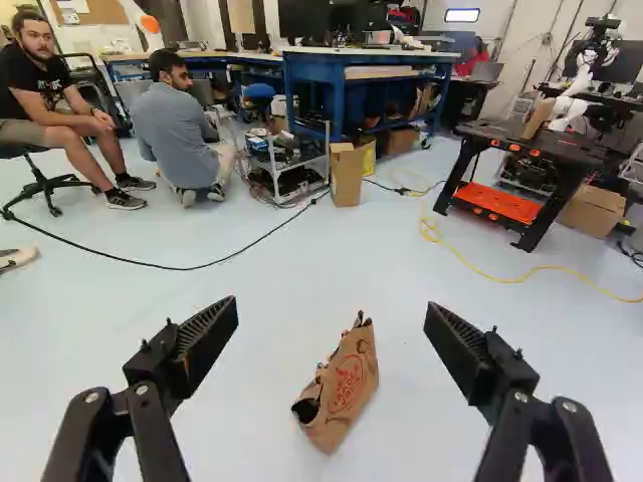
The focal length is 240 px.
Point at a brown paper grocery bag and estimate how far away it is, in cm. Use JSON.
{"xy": [334, 399], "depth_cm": 72.5}
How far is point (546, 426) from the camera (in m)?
0.10
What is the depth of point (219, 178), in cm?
172.2
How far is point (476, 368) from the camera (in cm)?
11.7
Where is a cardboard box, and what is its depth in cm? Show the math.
Pixel: (595, 210)
Edges: (584, 232), (601, 189)
Size in pixels = sqrt((601 - 584)^2 + (232 - 189)^2) = 46 px
Physical size ≈ 34.3 cm
Distance = focal length * physical size / size in pixels = 240 * 34.3 / 46 = 179.0 cm
